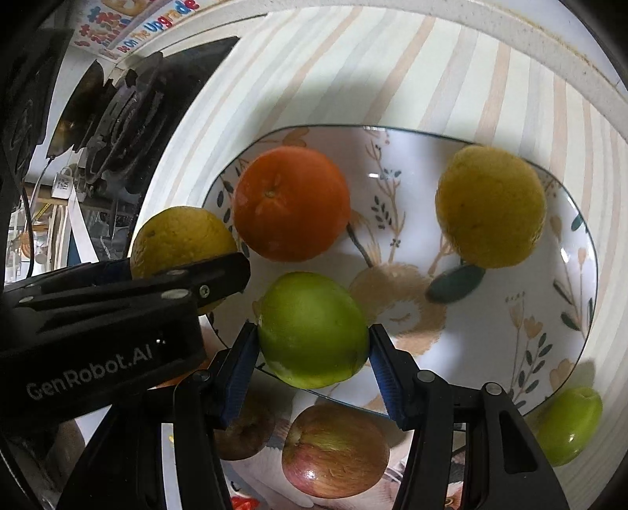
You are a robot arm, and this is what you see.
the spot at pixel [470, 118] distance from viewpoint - 12.2 cm
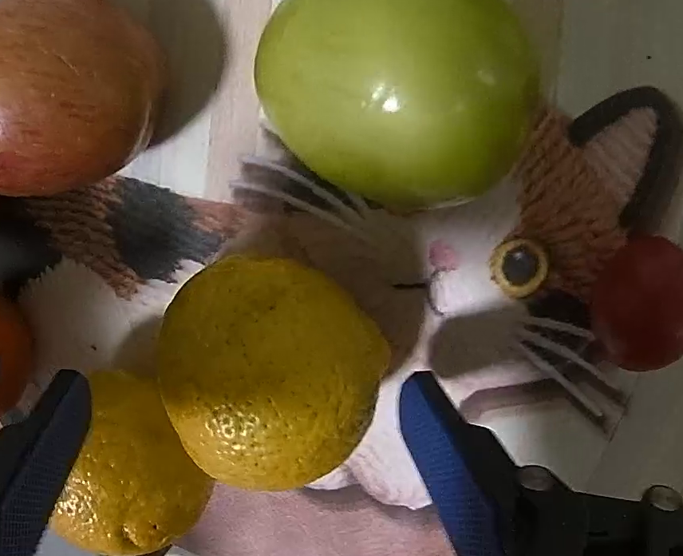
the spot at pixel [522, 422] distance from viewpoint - 13.8 cm
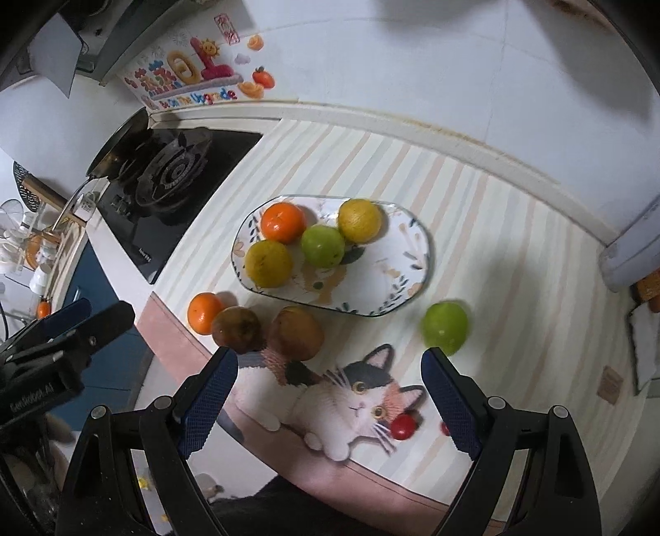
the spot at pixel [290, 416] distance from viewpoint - 29.9 cm
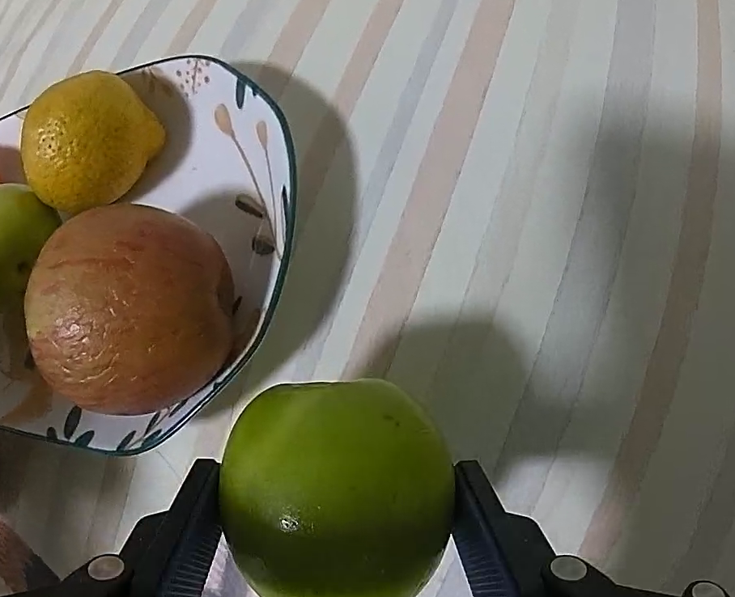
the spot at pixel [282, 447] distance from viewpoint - 9.1 cm
